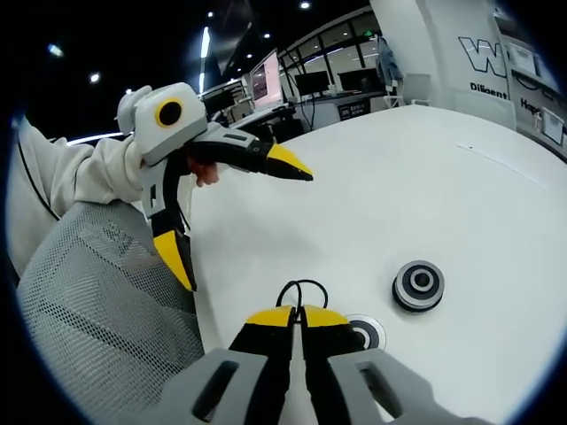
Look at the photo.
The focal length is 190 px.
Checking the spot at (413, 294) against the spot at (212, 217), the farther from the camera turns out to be the spot at (212, 217).
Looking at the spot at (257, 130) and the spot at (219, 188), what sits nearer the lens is the spot at (219, 188).
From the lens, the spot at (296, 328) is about 13.7 centimeters away.
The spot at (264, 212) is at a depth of 28.3 centimeters.
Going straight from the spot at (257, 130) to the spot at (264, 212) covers 333.5 centimeters.
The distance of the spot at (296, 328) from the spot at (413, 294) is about 9.6 centimeters.
